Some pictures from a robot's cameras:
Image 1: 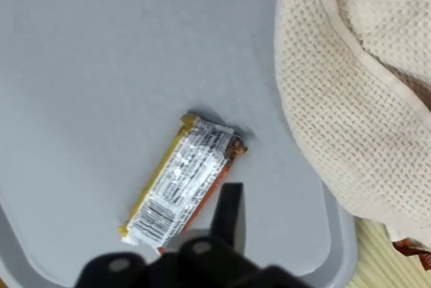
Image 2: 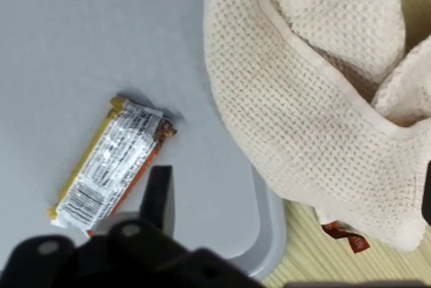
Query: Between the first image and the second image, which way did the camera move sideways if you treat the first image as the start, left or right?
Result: Right.
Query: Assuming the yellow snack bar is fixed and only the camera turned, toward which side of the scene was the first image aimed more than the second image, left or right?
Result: Left.
